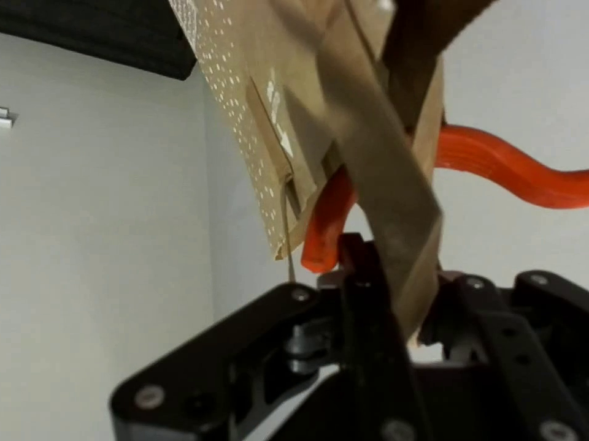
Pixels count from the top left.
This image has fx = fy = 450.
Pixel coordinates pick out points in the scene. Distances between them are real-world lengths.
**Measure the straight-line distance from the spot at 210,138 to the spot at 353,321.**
134.7 cm.

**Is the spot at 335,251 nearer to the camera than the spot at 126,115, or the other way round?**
The spot at 335,251.

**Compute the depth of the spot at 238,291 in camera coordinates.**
116.6 cm.

